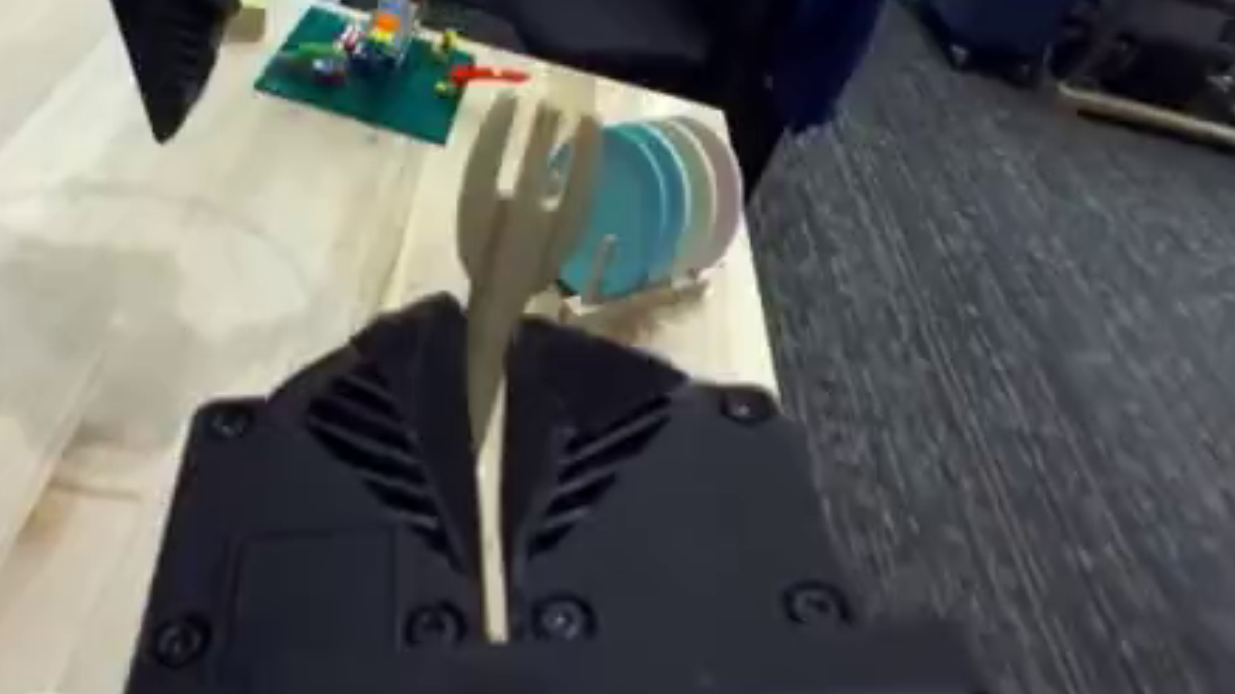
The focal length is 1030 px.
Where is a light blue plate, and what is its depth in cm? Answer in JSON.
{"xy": [627, 215], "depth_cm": 66.2}
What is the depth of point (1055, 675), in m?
1.57
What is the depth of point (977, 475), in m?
1.89
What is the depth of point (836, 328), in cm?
213.4
